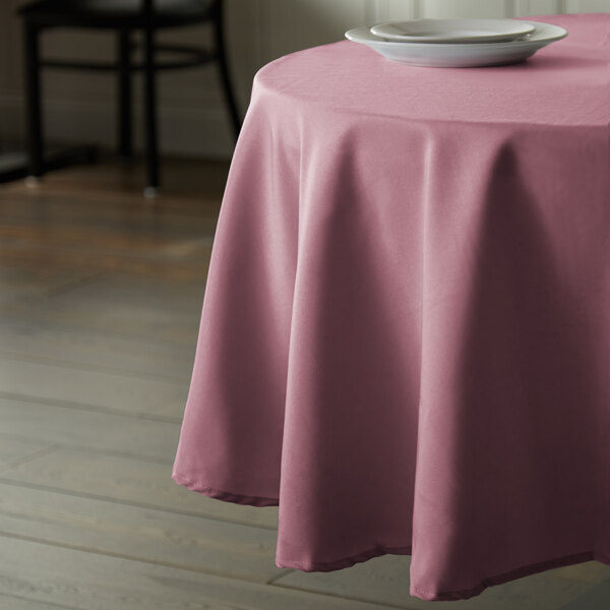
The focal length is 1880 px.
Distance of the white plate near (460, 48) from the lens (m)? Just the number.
2.23
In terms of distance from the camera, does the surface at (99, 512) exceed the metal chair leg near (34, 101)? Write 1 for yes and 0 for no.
0
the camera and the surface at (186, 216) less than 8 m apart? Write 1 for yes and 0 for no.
1
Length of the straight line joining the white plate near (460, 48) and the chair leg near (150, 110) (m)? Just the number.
2.50
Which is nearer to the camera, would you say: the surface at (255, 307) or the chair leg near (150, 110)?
surface at (255, 307)
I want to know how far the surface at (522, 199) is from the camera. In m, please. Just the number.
2.02
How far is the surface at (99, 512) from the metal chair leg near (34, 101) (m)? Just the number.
2.33
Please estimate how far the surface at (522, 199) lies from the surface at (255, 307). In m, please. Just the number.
0.41
